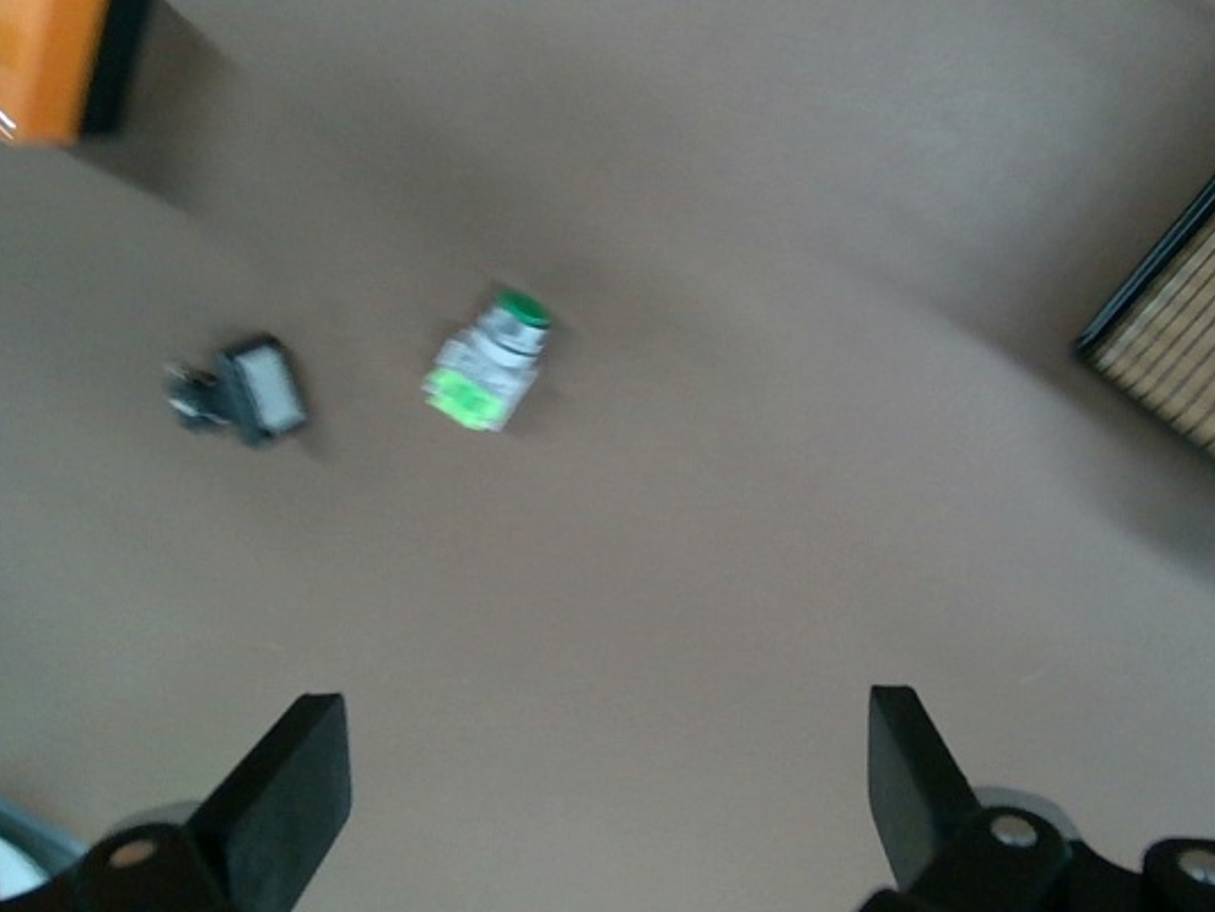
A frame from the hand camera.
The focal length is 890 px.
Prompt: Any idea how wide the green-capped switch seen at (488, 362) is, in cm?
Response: ~4.3 cm

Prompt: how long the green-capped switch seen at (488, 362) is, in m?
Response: ~0.070 m

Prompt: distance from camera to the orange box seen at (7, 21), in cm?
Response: ~35.4 cm

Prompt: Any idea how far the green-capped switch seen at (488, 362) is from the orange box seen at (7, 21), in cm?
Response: ~23.6 cm

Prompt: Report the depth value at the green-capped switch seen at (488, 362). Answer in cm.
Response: ~41.6 cm

